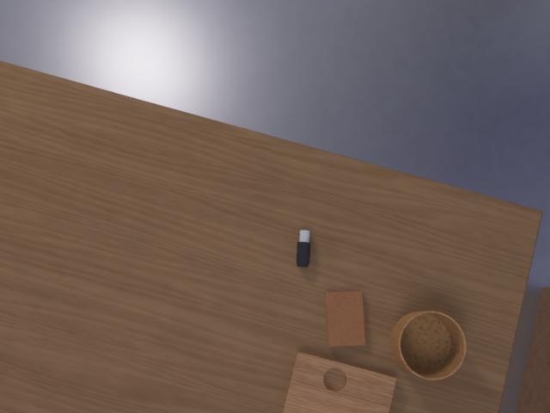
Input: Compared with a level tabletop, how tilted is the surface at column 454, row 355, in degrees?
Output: 89
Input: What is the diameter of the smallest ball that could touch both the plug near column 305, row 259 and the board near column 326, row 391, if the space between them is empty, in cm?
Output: 10.3
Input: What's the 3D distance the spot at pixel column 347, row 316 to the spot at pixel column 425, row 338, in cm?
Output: 10.0
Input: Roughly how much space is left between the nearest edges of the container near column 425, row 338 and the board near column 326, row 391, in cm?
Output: 1.5
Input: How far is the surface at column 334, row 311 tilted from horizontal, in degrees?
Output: 0
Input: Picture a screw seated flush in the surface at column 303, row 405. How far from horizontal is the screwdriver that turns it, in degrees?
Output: 90
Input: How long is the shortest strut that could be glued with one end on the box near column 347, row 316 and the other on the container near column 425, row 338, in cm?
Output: 3.1
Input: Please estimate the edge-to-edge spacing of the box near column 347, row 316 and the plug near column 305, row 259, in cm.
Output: 3.8
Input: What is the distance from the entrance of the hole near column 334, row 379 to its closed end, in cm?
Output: 1.0
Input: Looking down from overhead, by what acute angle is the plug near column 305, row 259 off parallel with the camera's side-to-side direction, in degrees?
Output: 86
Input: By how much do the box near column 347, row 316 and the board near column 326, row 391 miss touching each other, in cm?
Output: 1.5
